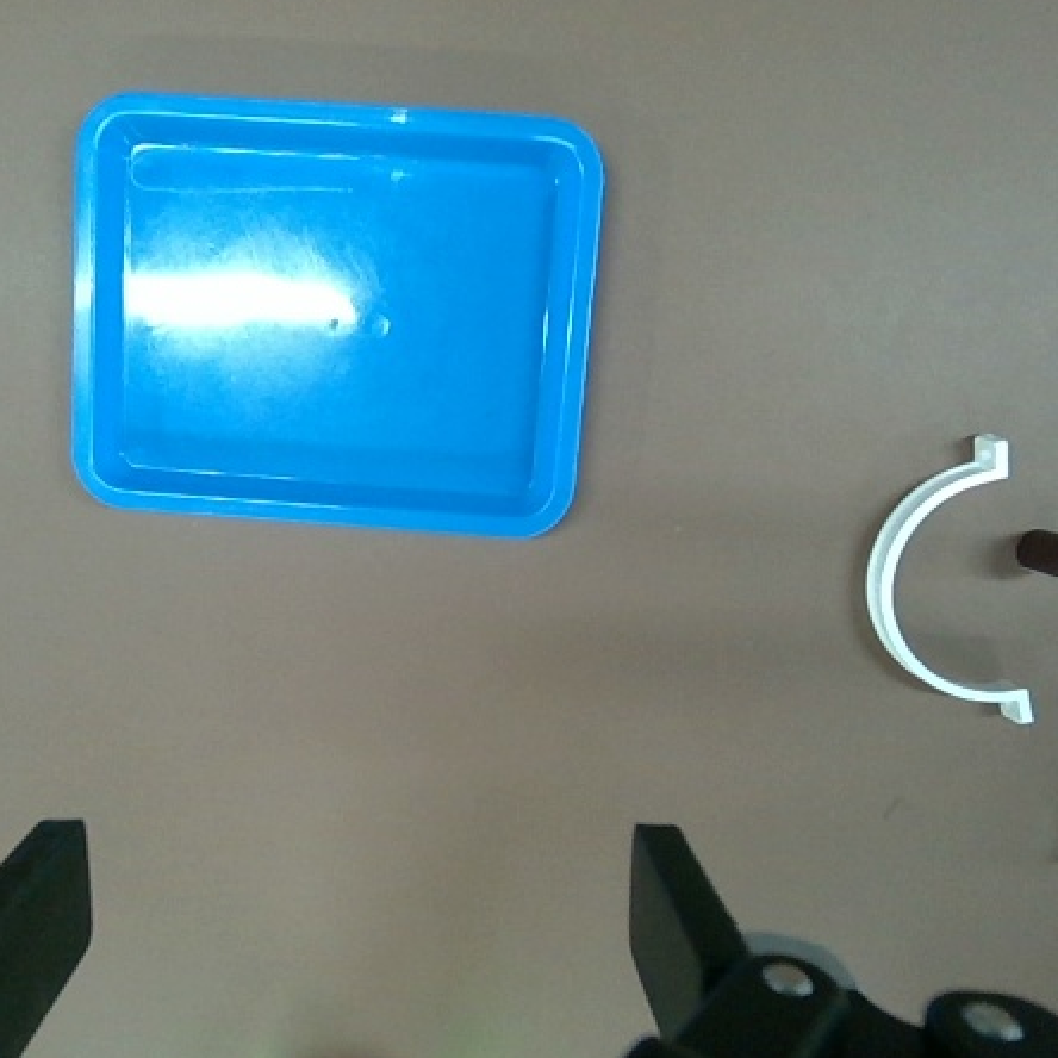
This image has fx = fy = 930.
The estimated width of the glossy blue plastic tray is 334 mm.
